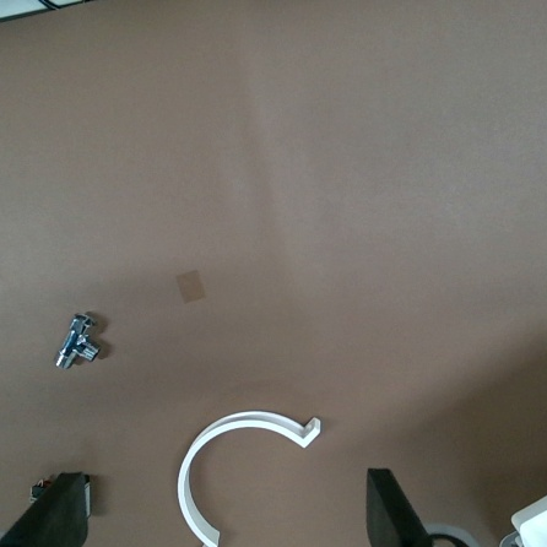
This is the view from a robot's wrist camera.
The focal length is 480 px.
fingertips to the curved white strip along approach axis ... 31.6 cm
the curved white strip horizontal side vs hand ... Right
